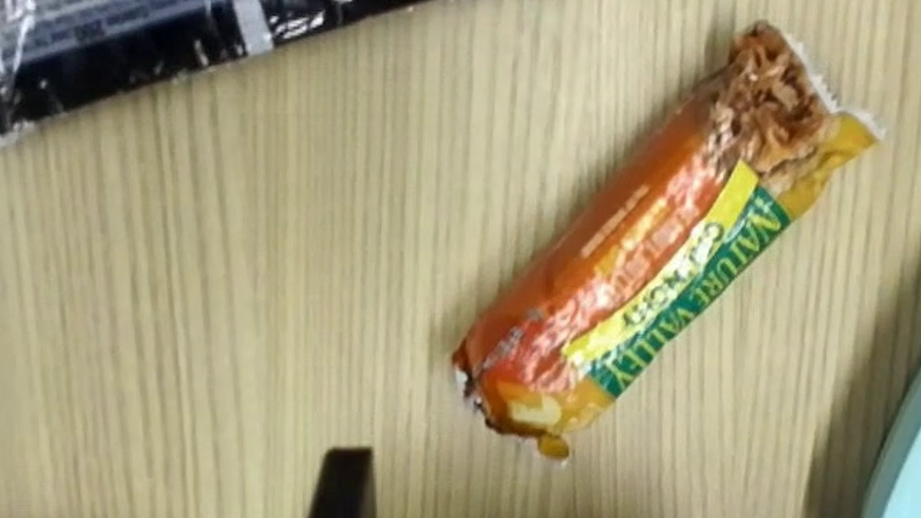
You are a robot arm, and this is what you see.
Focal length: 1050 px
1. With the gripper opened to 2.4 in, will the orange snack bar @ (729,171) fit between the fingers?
yes
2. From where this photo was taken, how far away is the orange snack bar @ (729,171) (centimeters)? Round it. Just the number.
26
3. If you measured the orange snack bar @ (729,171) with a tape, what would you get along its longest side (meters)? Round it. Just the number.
0.12
